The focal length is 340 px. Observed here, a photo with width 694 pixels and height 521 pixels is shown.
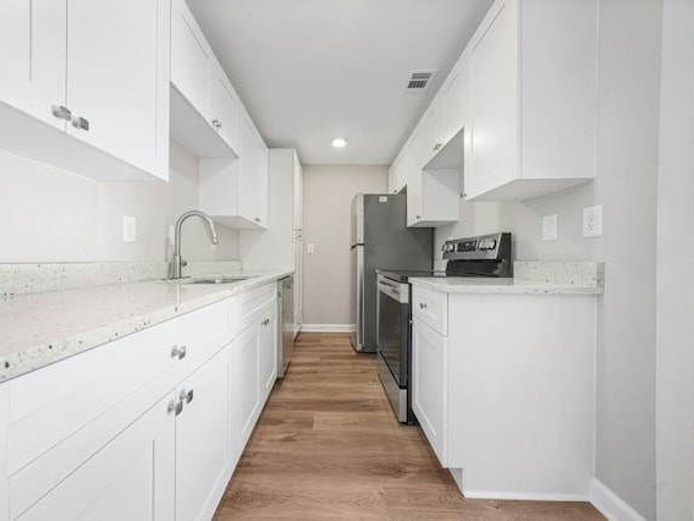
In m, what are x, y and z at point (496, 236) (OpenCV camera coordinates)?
(0.86, -0.14, 1.99)

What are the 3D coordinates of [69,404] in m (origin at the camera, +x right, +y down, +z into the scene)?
(-0.43, 0.22, 0.50)

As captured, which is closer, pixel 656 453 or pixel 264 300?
pixel 656 453

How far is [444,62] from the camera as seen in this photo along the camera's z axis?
2.19 meters

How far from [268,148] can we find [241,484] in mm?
3151

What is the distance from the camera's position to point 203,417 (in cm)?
102

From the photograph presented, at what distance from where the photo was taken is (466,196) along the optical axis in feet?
6.29

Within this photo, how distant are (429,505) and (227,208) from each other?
6.93 feet

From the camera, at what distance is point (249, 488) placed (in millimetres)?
1365

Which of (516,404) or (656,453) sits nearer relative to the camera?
(656,453)

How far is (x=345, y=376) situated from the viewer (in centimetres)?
275

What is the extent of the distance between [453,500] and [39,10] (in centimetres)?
199

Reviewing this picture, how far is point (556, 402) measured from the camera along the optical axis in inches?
54.0

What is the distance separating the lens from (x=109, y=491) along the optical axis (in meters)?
0.59

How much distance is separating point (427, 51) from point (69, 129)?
6.40ft

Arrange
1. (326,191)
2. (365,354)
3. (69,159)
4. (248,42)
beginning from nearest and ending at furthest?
(69,159) → (248,42) → (365,354) → (326,191)

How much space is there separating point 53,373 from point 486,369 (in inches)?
54.0

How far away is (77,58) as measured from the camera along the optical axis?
85cm

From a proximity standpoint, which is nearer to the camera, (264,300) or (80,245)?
(80,245)

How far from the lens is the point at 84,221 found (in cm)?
126

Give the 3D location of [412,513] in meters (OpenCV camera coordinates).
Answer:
(0.24, 0.95, 1.28)

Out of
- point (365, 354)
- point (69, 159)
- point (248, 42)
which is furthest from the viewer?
point (365, 354)

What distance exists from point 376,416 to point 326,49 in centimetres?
222
